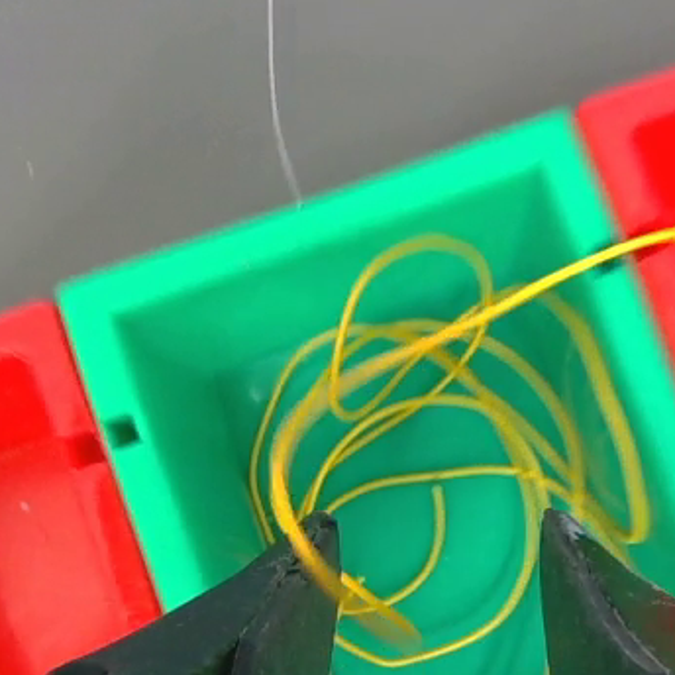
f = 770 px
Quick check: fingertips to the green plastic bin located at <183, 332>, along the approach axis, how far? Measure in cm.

The gripper's remaining advance to be level with the green plastic bin located at <183, 332> is 5.5 centimeters.

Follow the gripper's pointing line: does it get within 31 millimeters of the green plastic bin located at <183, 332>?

no

